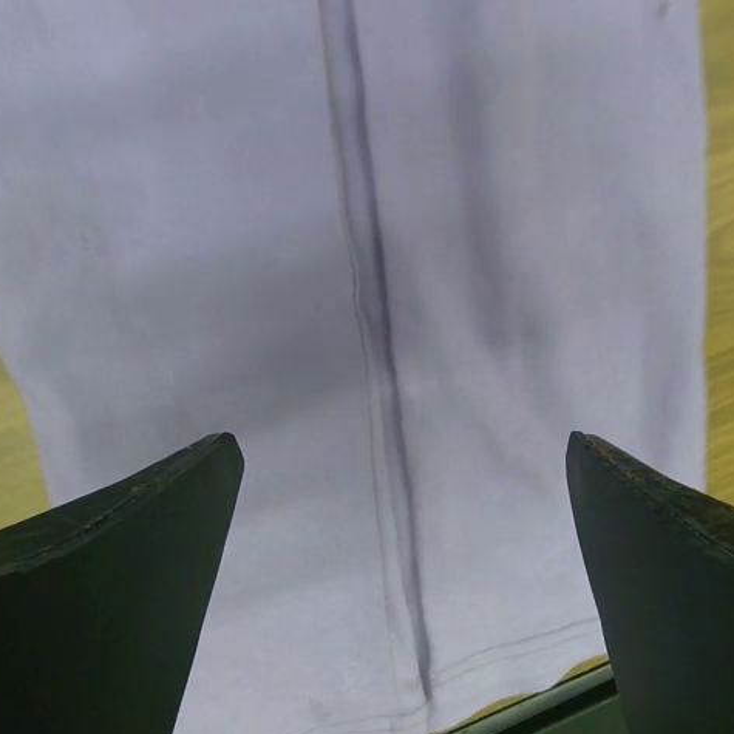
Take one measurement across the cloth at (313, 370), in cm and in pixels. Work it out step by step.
Real size ≈ 24.8 cm
Edge pixels: (10, 370), (702, 370)
Apparent size = 702 − 10 = 692 px
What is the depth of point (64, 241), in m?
0.169
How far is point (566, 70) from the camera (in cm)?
19.1
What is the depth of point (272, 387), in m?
0.200
